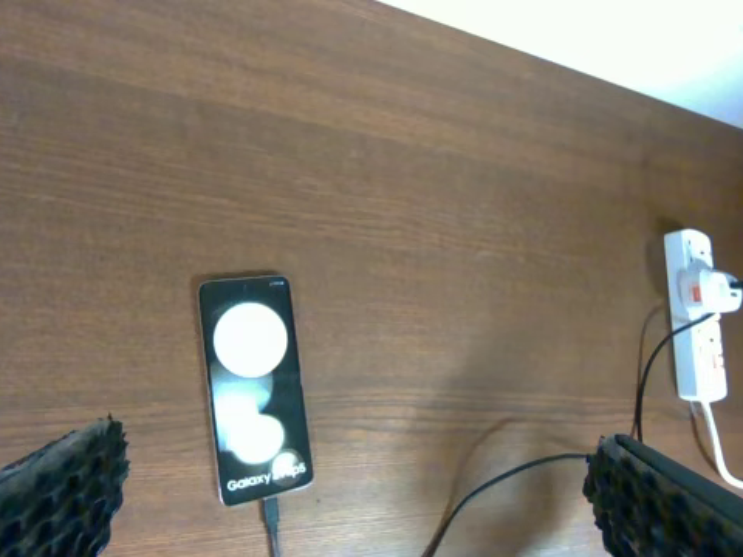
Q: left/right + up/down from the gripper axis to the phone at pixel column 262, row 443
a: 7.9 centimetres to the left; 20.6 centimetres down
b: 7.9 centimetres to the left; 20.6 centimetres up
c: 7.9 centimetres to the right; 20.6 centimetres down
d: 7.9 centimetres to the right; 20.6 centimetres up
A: a
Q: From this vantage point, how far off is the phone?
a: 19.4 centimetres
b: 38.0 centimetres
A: b
